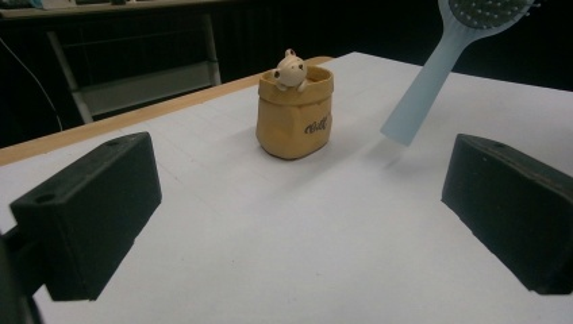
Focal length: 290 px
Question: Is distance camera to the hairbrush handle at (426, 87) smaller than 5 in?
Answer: nope

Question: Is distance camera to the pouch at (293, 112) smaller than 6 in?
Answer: nope

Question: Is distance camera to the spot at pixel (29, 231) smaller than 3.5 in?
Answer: yep

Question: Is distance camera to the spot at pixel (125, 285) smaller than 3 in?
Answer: nope

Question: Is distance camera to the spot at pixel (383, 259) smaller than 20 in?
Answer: yep

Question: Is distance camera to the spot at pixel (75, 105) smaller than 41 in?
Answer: nope

